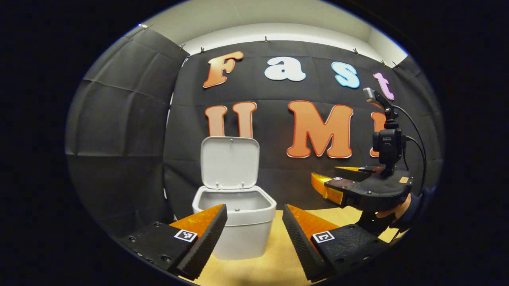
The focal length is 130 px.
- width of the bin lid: 20.9 centimetres
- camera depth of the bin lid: 44.2 centimetres
